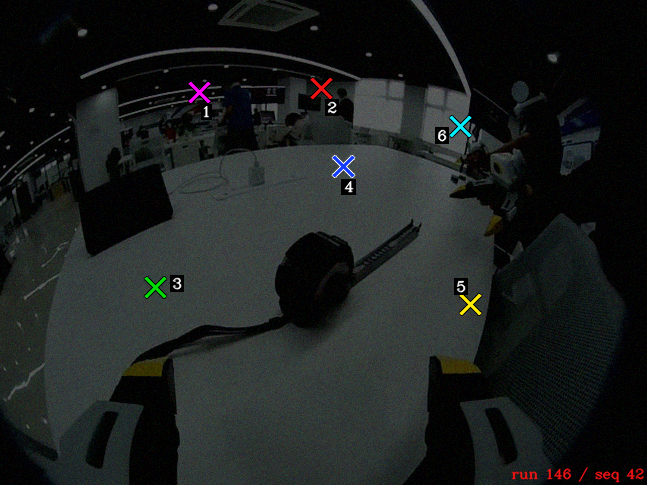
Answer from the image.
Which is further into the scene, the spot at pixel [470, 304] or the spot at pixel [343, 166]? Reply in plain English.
The spot at pixel [343, 166] lies farther out.
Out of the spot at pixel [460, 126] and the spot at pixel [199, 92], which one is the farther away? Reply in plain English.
I think the spot at pixel [199, 92].
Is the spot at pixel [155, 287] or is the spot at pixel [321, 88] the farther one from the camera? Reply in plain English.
It's the spot at pixel [321, 88].
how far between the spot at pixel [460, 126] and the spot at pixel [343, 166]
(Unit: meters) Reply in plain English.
Around 5.07 metres.
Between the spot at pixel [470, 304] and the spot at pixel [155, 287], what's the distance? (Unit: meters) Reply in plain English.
They're about 0.45 metres apart.
